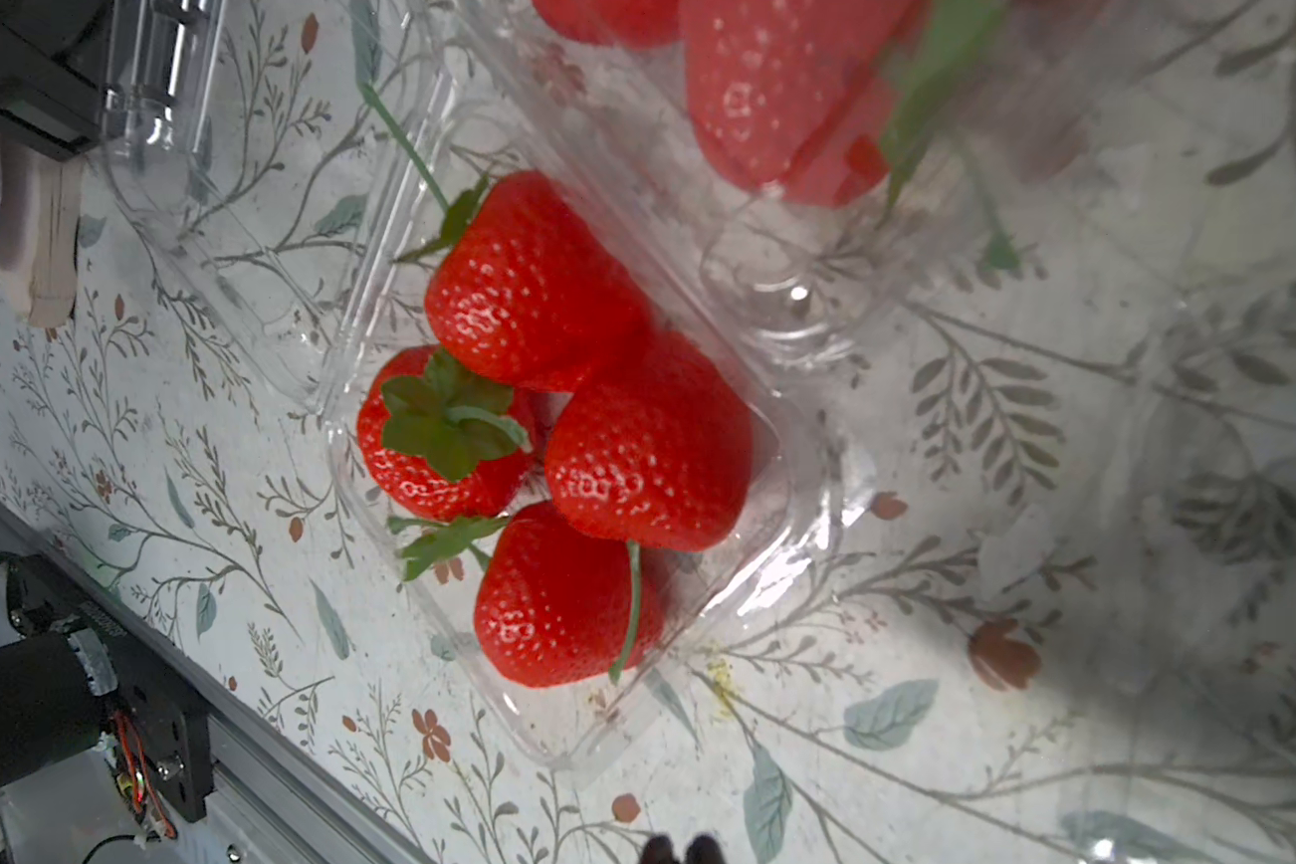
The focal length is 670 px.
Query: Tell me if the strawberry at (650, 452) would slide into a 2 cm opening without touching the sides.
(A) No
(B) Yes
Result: (A)
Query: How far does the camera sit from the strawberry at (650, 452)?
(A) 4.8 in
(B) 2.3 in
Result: (A)
